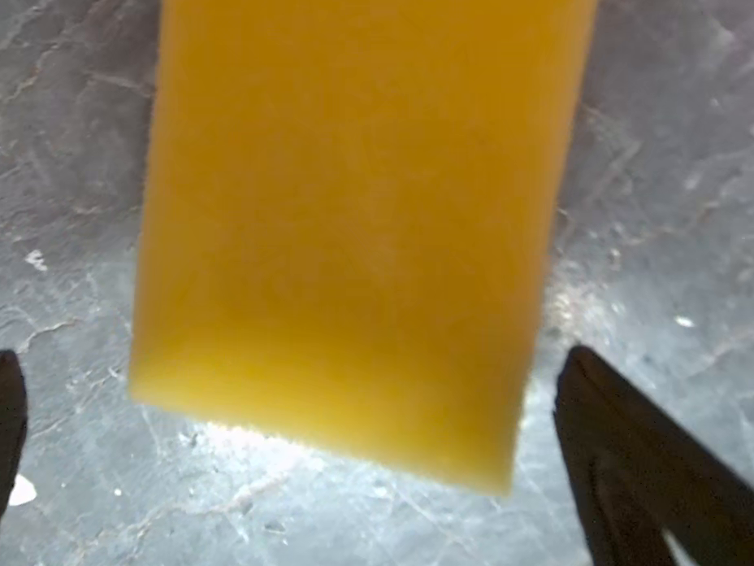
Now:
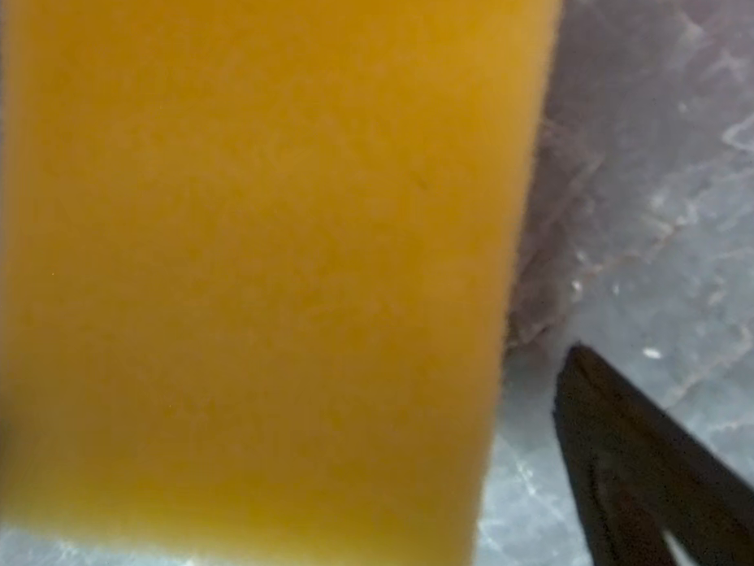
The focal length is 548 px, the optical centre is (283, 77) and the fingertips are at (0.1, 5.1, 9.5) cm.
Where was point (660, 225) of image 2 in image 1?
[693, 206]
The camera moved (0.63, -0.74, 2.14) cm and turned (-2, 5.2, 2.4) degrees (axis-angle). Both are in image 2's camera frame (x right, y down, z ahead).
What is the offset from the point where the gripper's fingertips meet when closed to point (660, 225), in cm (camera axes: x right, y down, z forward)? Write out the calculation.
Match in image 1: (693, 206)
Lens distortion: small
Corrected for the turn = (693, 206) rotated by (2, -5.2, -2.4) degrees = (622, 164)
Parallax in y = 164 − 225 = -61 px
Pixels from centre = 164 − 77 = 87 px
Depth = (focal length × move down − pixels from centre × move ahead) / parallax = (548 × (-0.74) − 87 × 2.14) / (-61) = (-405.52 − 186.18) / (-61) = -591.7 / (-61) = 9.7 cm
Right of the camera = (x − centre x) × depth / focal length = (660 − 283) × 9.7 / 548 = 6.7 cm
Down from the camera = (y − centre y) × depth / focal length = (225 − 77) × 9.7 / 548 = 2.6 cm
Offset = (right, down, depth) − fingertips = (6.7, 2.6, 9.7) − (0.1, 5.1, 9.5) = (6.6, -2.5, 0.2) cm
Is that point where the fingertips would close? no
